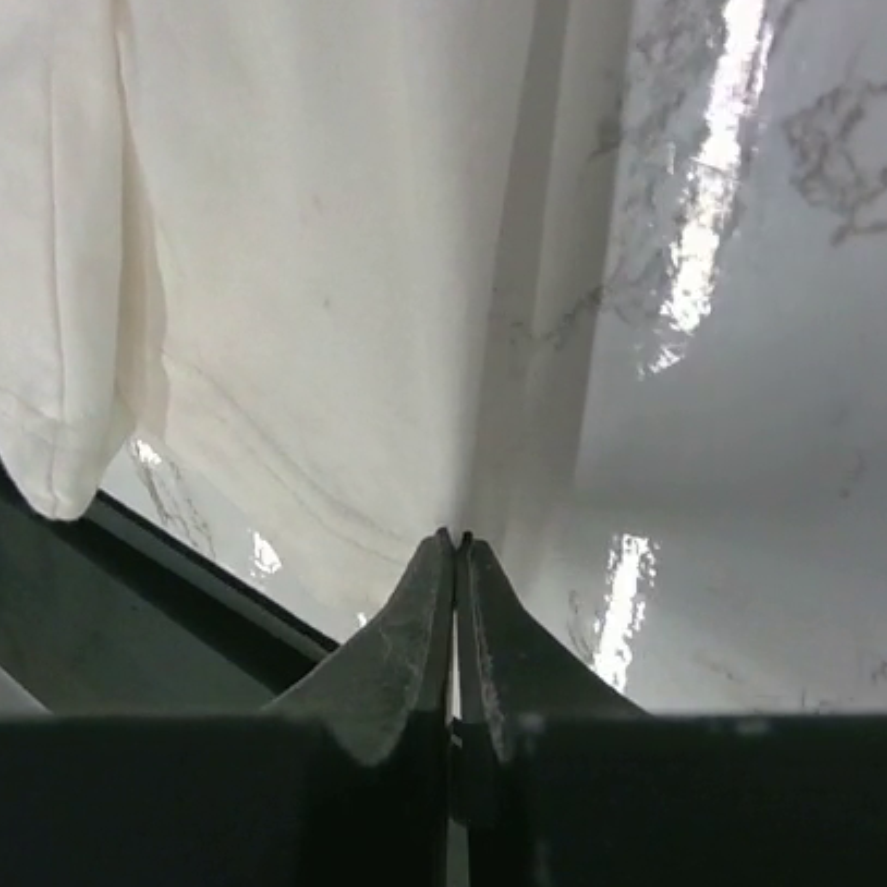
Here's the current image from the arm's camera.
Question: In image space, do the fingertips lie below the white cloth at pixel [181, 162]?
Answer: Yes.

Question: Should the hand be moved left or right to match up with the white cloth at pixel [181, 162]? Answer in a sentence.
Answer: With respect to the fingers, the white cloth at pixel [181, 162] is located on the left.

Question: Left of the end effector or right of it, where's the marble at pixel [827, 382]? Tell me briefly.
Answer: The marble at pixel [827, 382] lies to the gripper's right.

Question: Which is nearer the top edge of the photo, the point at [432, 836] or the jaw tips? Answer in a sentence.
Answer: The jaw tips are nearer the top of the photo than the point at [432, 836].

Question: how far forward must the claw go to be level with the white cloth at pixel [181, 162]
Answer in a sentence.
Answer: The remaining forward travel before the fingers are even with the white cloth at pixel [181, 162] is 2.7 inches.

